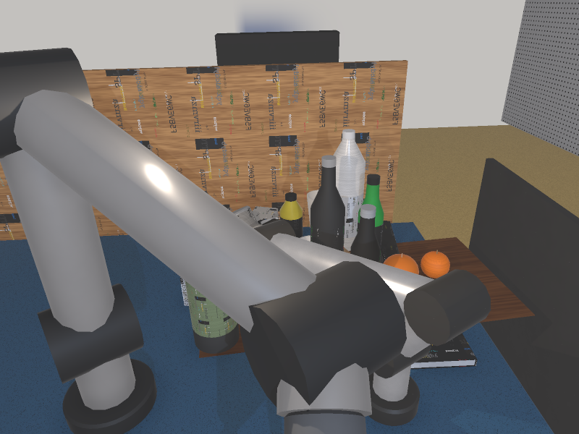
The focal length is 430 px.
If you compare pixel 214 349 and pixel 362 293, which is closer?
pixel 362 293

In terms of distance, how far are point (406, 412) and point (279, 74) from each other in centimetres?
98.3

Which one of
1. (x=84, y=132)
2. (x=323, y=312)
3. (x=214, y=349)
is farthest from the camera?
(x=214, y=349)

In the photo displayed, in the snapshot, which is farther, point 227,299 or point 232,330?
point 232,330

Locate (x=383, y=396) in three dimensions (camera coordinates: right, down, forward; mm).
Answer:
(148, 280, 674)

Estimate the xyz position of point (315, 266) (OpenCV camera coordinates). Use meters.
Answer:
(0.040, 0.074, 0.646)

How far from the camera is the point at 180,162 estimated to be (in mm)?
1396

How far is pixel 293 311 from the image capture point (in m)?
0.362

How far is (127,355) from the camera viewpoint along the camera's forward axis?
0.681 m

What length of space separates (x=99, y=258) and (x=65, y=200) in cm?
10.3

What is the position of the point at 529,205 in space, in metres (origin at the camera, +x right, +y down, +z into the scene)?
(0.564, -0.026, 1.013)

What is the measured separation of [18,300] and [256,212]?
599 millimetres

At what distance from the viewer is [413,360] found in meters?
0.633

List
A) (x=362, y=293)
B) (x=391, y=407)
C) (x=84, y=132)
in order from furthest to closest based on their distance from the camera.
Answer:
(x=391, y=407) → (x=84, y=132) → (x=362, y=293)

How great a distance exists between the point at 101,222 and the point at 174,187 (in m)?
1.189

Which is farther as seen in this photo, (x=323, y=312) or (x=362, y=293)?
(x=362, y=293)

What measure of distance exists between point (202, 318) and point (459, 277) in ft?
1.493

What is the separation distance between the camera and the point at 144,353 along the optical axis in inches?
32.43

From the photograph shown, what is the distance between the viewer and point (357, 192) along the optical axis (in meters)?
1.064

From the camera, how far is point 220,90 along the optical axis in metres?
1.300

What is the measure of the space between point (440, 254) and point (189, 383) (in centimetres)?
61.5

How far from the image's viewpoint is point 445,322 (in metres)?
0.499

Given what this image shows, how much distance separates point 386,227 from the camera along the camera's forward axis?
1.168 metres
